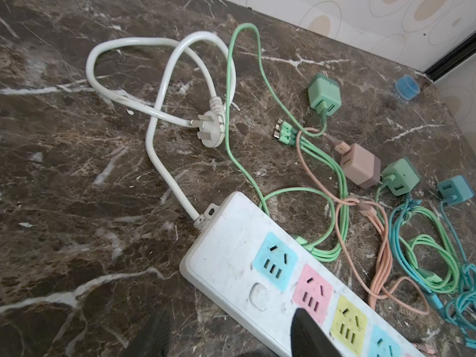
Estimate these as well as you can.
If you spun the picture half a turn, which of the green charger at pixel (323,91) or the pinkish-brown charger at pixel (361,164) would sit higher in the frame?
The pinkish-brown charger.
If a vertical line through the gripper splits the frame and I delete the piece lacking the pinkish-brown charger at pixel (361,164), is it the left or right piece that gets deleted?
Left.
